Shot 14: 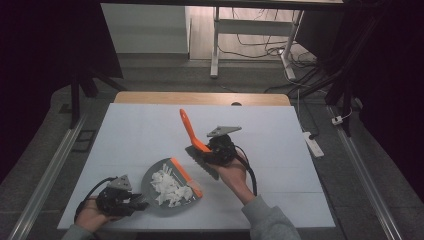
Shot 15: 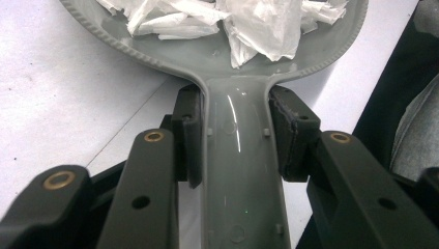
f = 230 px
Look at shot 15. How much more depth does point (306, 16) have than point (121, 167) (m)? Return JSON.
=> {"result_m": 0.057}
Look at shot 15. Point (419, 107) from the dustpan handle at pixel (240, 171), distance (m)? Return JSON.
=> {"result_m": 0.246}
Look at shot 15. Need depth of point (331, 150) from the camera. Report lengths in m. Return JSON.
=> {"result_m": 0.070}
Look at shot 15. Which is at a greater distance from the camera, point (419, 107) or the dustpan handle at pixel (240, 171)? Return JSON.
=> {"result": "point (419, 107)"}
